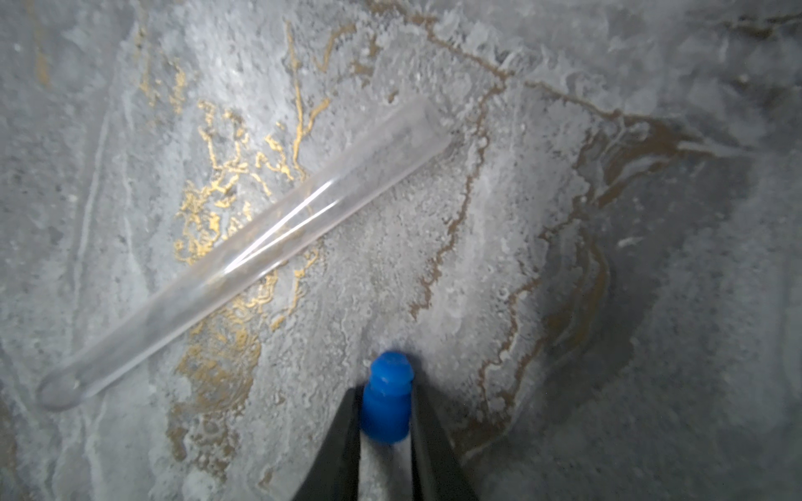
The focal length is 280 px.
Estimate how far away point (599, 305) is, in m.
0.087
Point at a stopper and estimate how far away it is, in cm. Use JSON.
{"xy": [386, 402], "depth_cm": 8.3}
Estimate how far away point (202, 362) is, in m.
0.095
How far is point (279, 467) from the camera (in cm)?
10.0
